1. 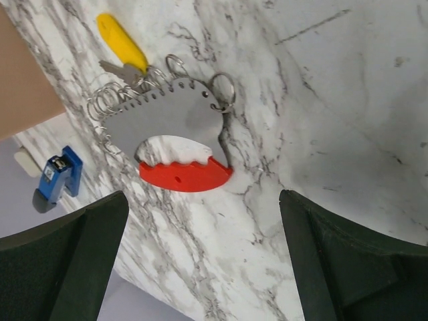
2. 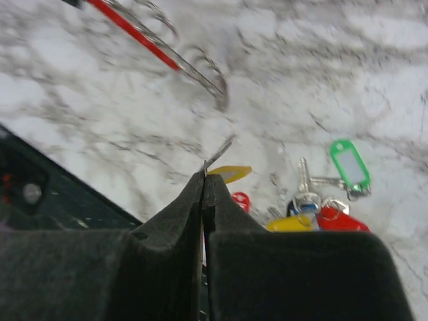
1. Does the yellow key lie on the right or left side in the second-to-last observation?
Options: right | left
left
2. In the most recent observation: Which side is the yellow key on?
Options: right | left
right
